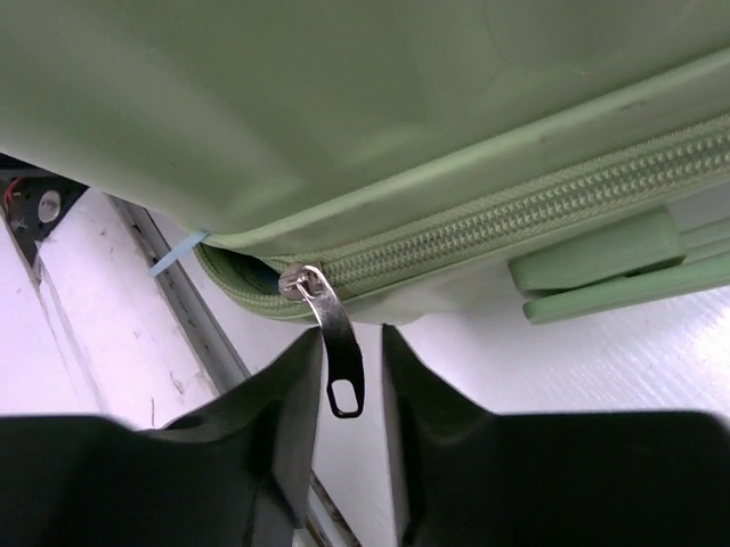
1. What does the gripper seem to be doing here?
Working a zipper on a green bag
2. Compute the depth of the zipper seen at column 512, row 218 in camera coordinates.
About 4.0 inches
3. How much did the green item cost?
Can't tell from the photo.
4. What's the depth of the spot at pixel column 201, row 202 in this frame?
About 3.9 inches
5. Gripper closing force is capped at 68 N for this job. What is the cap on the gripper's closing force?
The closing force is capped at 68 N.
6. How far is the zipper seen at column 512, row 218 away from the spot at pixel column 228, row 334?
About 8.8 inches
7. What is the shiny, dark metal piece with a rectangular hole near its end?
It is a zipper's pull tab.
